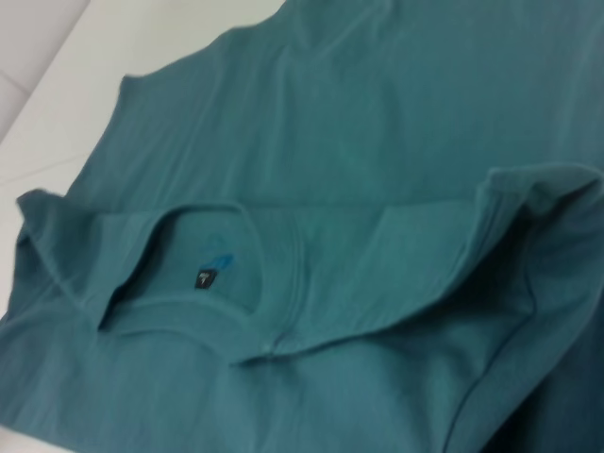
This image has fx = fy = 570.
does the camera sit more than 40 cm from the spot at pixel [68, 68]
Yes
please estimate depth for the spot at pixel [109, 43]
It's 83.7 cm away.
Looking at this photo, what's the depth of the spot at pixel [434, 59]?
It's 36.1 cm away.
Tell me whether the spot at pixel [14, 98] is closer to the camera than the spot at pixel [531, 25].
No
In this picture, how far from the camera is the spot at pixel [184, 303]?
Close to 32.7 cm.
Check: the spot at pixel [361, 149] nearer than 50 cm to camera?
Yes
